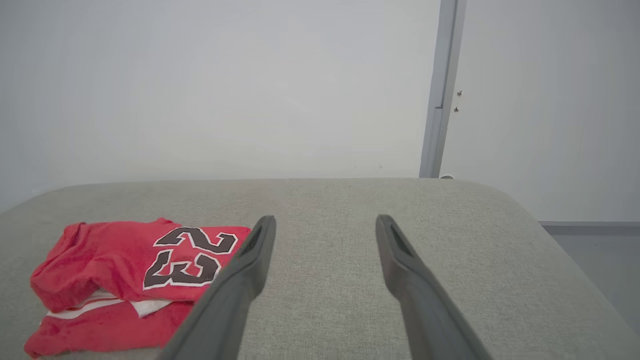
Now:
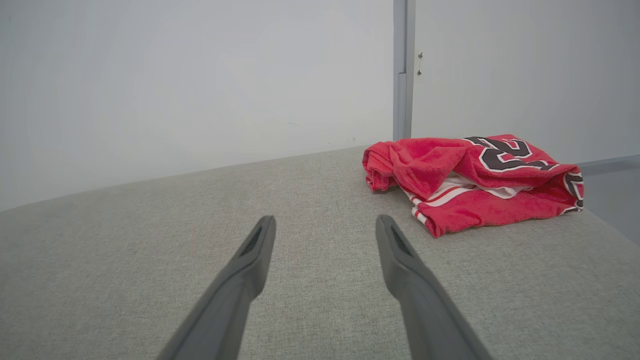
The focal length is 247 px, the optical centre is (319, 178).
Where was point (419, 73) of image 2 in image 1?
[456, 110]
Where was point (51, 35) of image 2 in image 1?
[124, 42]
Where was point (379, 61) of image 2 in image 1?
[415, 96]
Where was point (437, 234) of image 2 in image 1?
hidden
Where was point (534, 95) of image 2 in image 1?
[581, 146]
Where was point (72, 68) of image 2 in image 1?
[139, 72]
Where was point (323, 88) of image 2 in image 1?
[356, 114]
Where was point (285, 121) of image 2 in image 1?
[315, 141]
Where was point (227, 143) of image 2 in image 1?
[260, 154]
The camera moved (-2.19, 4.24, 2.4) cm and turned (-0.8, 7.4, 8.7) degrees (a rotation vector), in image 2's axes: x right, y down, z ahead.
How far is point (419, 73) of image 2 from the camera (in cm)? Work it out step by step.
Match in image 1: (456, 110)
Lens distortion: small
With the camera's turn undone = (456, 110) rotated by (0.8, -7.4, -8.7) degrees = (406, 94)
Disparity in y = 94 - 73 = 21 px
Pixels from centre = 94 - 178 = -84 px
Depth = (focal length × move down - pixels from centre × move ahead) / disparity = (247 × 4.24 - (-84) × 2.4) / 21 = (1047.28 - (-201.6)) / 21 = 1248.88 / 21 = 59.5 cm
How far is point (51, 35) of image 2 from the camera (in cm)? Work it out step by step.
Match in image 1: (124, 42)
Lens distortion: too large to triangulate
Depth ≈ 45.7 cm
